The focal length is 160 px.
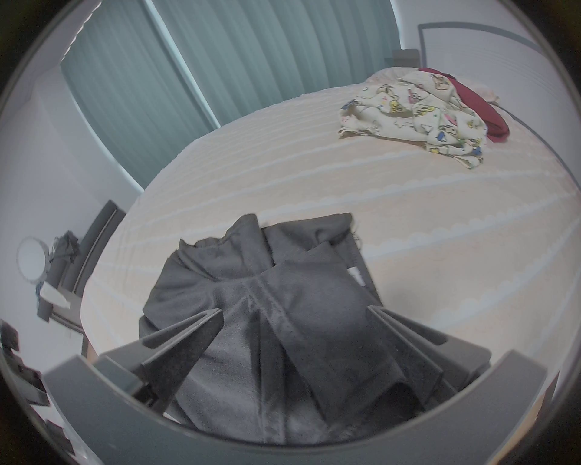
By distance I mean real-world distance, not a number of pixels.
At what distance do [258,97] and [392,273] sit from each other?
61.74 inches

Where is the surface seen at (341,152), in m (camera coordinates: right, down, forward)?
(0.093, -0.145, 0.258)

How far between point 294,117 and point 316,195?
1.554 ft

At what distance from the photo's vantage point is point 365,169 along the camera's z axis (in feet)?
0.699

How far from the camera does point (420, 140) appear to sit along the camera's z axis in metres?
0.196

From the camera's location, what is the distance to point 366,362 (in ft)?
0.263

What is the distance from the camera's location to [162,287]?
0.512 feet

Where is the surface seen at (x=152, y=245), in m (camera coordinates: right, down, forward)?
(-0.323, 0.030, 0.293)

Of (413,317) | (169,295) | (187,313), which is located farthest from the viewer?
(169,295)

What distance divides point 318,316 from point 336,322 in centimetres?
1.4

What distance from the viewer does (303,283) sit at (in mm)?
118

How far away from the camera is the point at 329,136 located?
314 mm

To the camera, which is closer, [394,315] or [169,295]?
[394,315]

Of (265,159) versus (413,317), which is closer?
(413,317)

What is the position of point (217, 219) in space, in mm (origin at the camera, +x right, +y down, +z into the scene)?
(-126, -24, 256)

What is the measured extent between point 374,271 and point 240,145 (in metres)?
0.542

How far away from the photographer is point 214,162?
0.466 metres

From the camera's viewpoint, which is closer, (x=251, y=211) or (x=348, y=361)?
(x=348, y=361)

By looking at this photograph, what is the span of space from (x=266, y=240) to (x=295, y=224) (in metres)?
0.036

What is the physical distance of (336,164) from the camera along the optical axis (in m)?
0.241

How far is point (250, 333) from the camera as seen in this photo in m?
0.106

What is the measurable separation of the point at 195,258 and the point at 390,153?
13.20 inches

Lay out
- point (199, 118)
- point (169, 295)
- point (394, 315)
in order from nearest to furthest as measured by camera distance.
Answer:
point (394, 315) → point (169, 295) → point (199, 118)
